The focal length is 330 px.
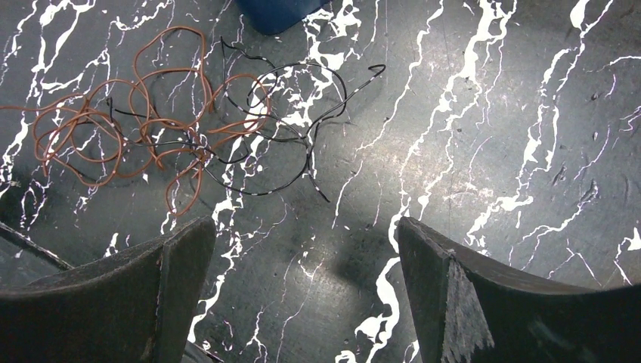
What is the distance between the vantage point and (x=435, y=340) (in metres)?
0.102

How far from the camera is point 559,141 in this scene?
8.61 inches

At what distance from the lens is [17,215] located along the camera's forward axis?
0.285 metres

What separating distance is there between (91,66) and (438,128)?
294mm

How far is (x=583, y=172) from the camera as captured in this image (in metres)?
0.215

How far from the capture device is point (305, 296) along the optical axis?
241mm

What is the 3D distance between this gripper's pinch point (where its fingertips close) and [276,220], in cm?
10.2

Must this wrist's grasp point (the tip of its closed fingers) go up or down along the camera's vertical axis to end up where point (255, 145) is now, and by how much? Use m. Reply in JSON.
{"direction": "up", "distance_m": 0.048}

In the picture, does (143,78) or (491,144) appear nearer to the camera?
(491,144)

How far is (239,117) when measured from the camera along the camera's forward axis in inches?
10.10

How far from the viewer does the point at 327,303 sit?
0.780 ft

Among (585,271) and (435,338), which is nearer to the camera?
(435,338)

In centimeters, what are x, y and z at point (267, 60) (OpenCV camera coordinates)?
(-4.2, -9.7, 25.5)

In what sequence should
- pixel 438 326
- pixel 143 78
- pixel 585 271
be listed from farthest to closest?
1. pixel 143 78
2. pixel 585 271
3. pixel 438 326

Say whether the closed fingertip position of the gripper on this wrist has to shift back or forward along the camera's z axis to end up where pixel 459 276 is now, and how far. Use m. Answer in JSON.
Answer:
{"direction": "back", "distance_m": 0.065}

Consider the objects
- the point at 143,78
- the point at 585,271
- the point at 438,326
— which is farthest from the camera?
the point at 143,78

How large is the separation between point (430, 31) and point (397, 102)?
57mm

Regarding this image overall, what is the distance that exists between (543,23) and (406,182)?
0.145 m

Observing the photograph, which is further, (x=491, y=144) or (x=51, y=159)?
(x=51, y=159)

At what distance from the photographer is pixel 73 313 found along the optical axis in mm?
63

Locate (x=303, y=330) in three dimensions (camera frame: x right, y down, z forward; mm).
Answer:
(-13, 107, 240)

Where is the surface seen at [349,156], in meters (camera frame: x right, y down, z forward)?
(0.021, -0.021, 0.241)

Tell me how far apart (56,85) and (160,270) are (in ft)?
0.943

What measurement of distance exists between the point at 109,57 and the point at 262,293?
0.238 meters

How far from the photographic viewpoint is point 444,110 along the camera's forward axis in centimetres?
23.2

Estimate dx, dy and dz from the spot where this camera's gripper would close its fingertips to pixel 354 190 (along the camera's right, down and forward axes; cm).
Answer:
(3.2, -1.3, 9.0)

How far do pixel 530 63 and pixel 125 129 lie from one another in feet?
1.031
